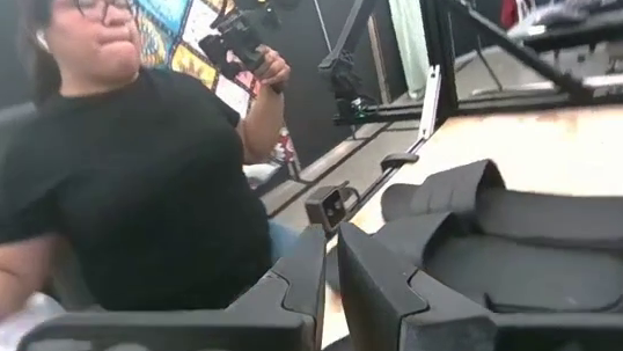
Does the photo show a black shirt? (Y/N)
Y.
